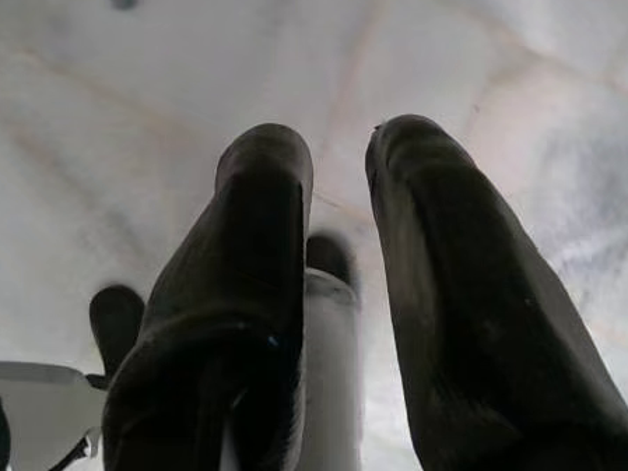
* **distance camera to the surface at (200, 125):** 0.649m
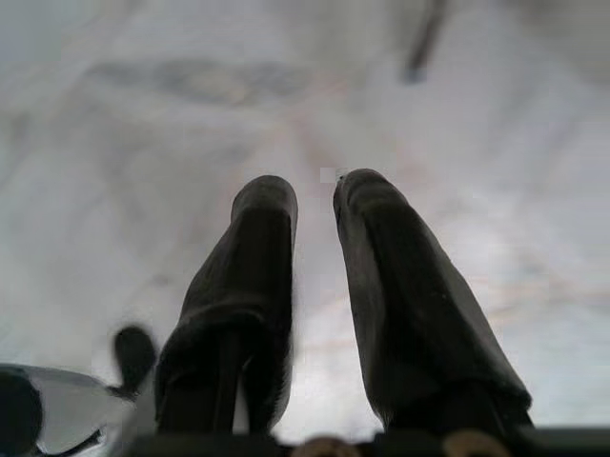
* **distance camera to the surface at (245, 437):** 0.064m
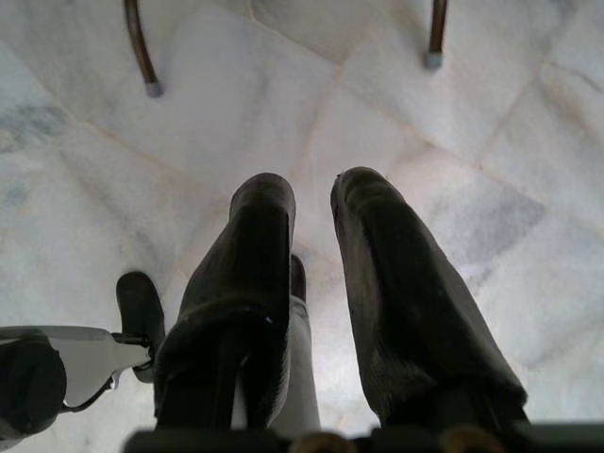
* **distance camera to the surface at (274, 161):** 0.648m
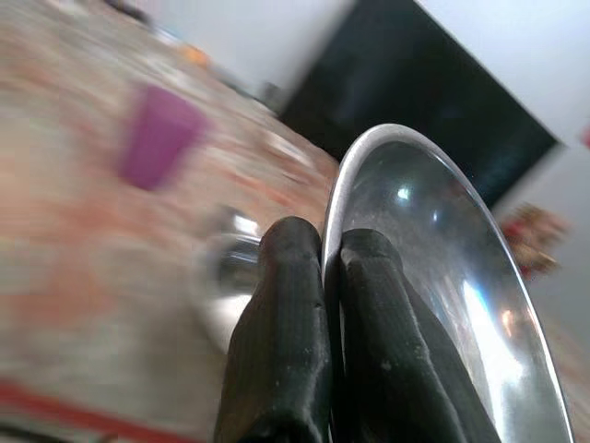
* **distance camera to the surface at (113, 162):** 0.380m
